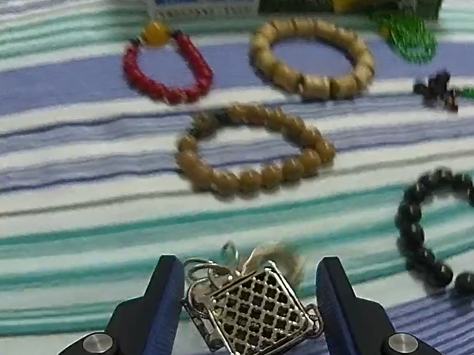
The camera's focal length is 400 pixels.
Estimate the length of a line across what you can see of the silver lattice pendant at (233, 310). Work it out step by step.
True size ≈ 3.3 cm
Endpoints: (199, 332), (286, 276)
Size in the image = √((286 − 199)² + (332 − 276)²) = 103 px
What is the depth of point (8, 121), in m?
0.209
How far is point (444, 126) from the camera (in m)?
0.240
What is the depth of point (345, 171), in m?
0.208
